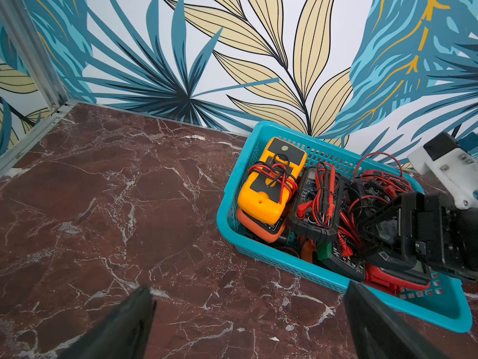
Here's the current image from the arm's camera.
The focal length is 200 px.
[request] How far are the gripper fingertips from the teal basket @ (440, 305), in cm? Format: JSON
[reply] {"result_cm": 34.6}
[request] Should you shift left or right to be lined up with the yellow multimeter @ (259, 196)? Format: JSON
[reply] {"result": "right"}
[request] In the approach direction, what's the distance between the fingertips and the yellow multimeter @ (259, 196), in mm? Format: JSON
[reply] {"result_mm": 170}
